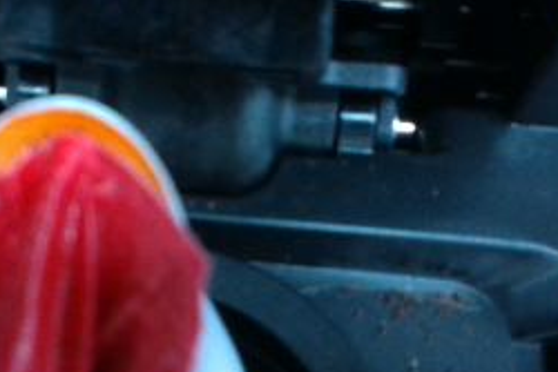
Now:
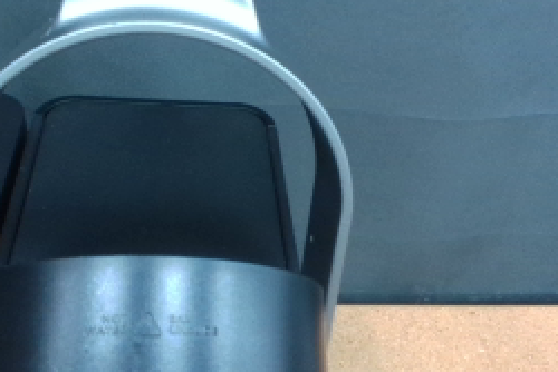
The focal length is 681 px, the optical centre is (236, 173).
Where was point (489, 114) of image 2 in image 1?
out of view
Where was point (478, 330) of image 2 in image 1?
out of view
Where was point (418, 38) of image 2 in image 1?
out of view
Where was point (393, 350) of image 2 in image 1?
out of view
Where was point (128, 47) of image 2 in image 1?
out of view
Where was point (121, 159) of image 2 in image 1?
out of view
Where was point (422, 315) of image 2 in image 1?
out of view
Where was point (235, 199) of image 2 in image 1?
out of view
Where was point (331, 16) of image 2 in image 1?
out of view
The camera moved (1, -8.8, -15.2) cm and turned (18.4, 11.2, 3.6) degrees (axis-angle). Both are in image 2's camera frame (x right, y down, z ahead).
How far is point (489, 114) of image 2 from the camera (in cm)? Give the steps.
Match in image 1: out of view, so can't triangulate
Depth by eye ~ 56.6 cm
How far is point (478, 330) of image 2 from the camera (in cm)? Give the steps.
Match in image 1: out of view, so can't triangulate
Depth by eye ~ 64.3 cm
